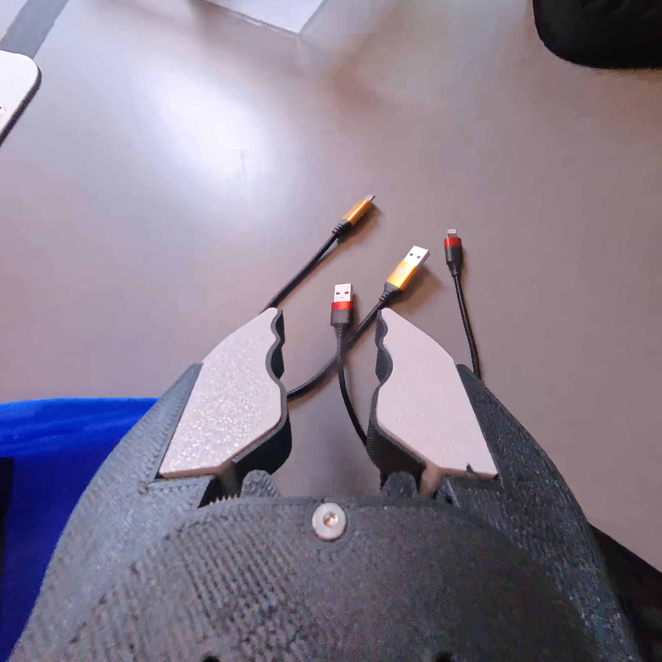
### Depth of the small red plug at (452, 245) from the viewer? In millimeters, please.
180 mm or so.

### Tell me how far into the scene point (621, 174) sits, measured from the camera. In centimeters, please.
Approximately 18.7 cm.

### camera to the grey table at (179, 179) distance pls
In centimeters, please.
Close to 21.9 cm.

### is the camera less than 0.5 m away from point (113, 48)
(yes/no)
Yes

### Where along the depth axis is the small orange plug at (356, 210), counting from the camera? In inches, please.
7.5 in, roughly.

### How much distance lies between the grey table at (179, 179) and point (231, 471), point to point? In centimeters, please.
Looks like 23.8 cm.

